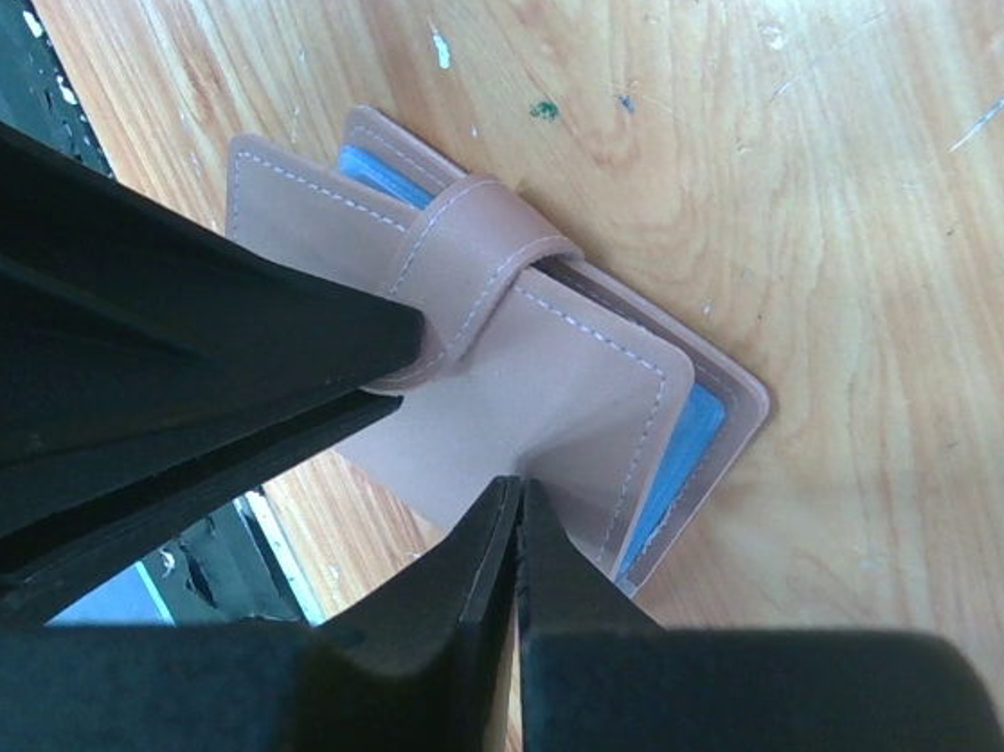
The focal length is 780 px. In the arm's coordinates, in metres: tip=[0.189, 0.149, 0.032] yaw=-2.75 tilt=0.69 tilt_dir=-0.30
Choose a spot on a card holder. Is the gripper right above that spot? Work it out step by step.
Card holder: at (564, 389)
Spot straight below the gripper: (576, 448)
Error right in the picture ≈ 0.010 m
Error up in the picture ≈ 0.025 m
Picture right, in the arm's axes = (cos(yaw), sin(yaw)) = (cos(-2.75), sin(-2.75)) = (-0.924, -0.382)
Picture up, in the arm's axes = (-sin(yaw), cos(yaw)) = (0.382, -0.924)
Move = error right * picture right + error up * picture up = 0.010 * (-0.924, -0.382) + 0.025 * (0.382, -0.924) = (0.000, -0.027) m
Goal = tip + move = (0.189, 0.149) + (0.000, -0.027) = (0.189, 0.122) m
Distance to move = sqrt(0.000^2 + (-0.027)^2) = 0.027 m
Lined up (within 0.02 m)? 0.027 >= 0.02, so no
